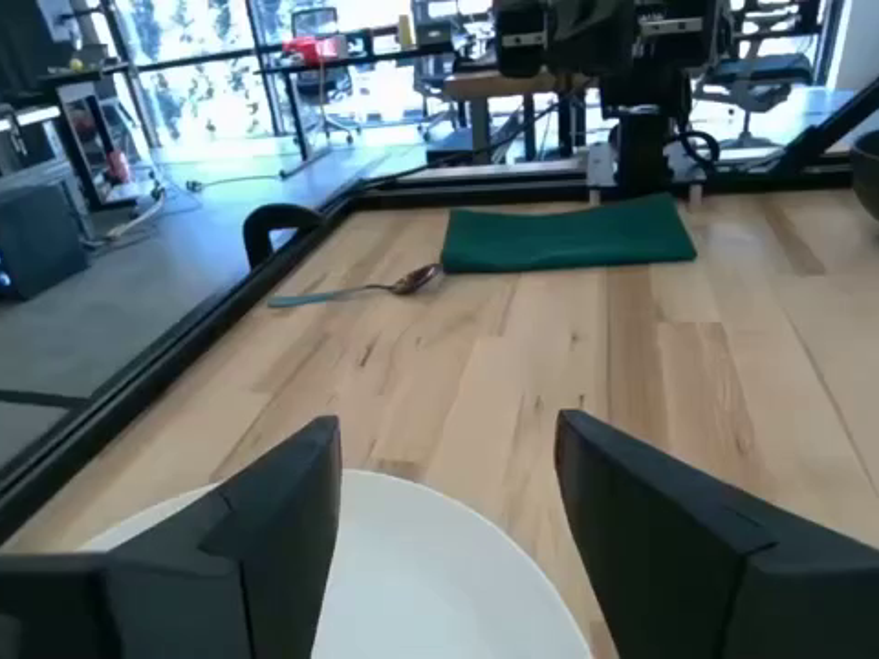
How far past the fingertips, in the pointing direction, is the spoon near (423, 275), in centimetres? roughly 44.0 centimetres
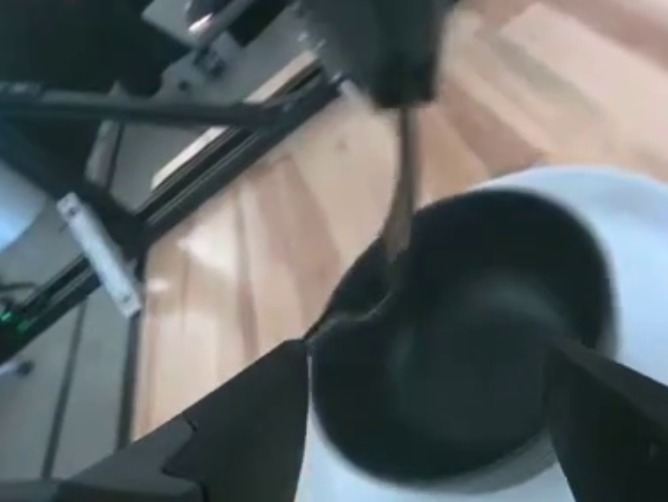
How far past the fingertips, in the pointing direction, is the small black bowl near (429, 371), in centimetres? roughly 18.1 centimetres
